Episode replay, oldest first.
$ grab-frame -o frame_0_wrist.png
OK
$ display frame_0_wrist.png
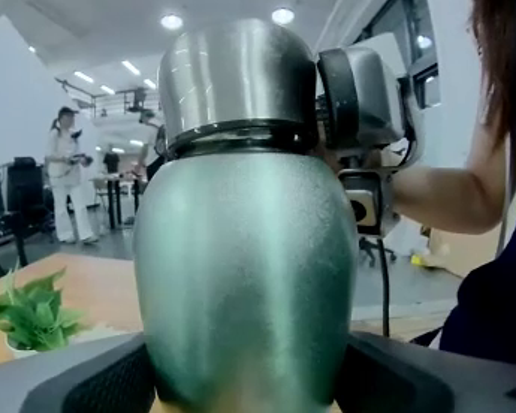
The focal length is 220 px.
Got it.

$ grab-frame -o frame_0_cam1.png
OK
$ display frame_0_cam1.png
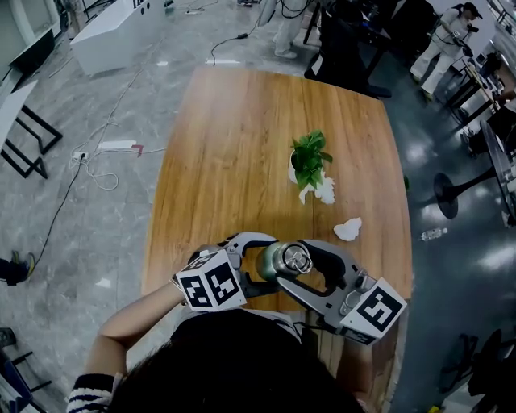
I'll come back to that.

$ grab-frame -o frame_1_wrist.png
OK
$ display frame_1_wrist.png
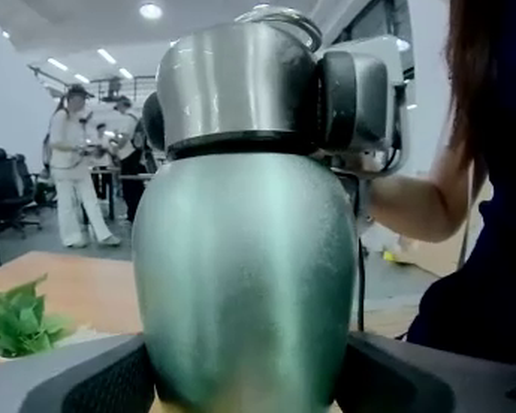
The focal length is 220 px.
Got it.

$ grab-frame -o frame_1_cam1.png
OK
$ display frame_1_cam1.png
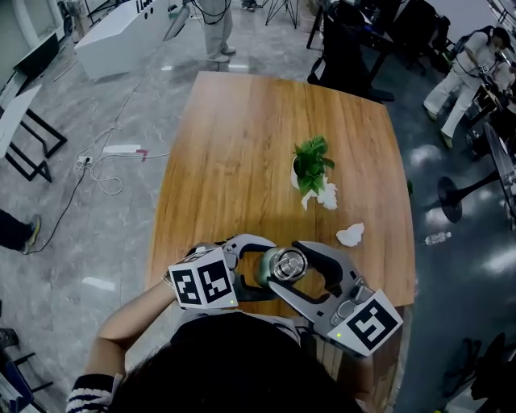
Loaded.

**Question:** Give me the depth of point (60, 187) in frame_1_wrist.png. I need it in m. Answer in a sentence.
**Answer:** The z-distance from the camera to point (60, 187) in frame_1_wrist.png is 1.70 m.

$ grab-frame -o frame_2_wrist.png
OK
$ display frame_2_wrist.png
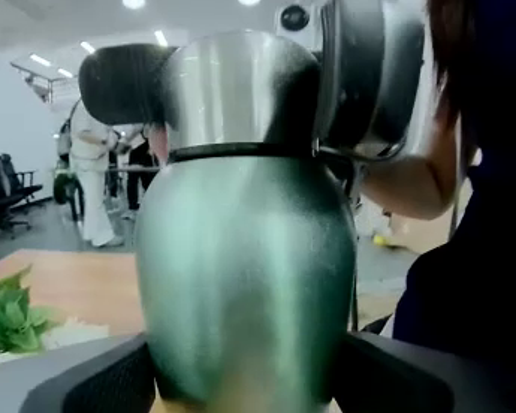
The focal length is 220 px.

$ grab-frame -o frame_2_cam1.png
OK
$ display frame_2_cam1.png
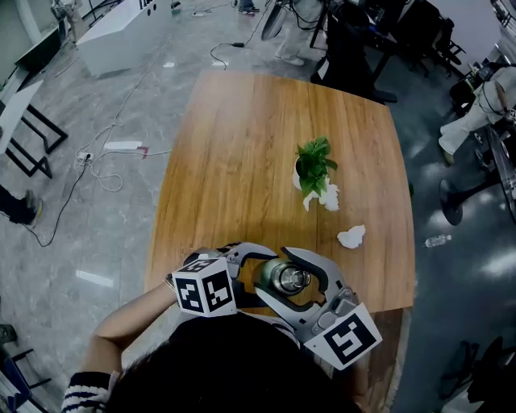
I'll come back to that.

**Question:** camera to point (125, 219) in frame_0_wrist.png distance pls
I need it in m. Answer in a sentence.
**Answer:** The z-distance from the camera to point (125, 219) in frame_0_wrist.png is 3.54 m.

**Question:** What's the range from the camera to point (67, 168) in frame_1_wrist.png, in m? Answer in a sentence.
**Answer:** From where the picture was taken, point (67, 168) in frame_1_wrist.png is about 1.62 m away.

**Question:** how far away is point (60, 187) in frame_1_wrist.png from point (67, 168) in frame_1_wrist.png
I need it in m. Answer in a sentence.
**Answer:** As the crow flies, point (67, 168) in frame_1_wrist.png to point (60, 187) in frame_1_wrist.png is 0.26 m.

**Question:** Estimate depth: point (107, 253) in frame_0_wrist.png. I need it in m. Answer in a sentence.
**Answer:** Point (107, 253) in frame_0_wrist.png lies at roughly 2.23 m from the camera.

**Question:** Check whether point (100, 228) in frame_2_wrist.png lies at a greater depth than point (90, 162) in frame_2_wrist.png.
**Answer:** Yes

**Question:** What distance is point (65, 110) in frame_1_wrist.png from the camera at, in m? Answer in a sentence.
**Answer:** The camera sees point (65, 110) in frame_1_wrist.png at a depth of 1.37 m.

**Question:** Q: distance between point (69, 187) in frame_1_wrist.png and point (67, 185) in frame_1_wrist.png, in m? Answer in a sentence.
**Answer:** Between point (69, 187) in frame_1_wrist.png and point (67, 185) in frame_1_wrist.png, the distance is 0.03 m.

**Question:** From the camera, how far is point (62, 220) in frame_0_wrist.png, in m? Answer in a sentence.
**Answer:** Seen from the camera, point (62, 220) in frame_0_wrist.png lies at a depth of 2.42 m.

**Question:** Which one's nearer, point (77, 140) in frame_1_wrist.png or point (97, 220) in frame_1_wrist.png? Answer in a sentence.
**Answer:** Of point (77, 140) in frame_1_wrist.png and point (97, 220) in frame_1_wrist.png, the one in front from the camera's view is point (77, 140) in frame_1_wrist.png.

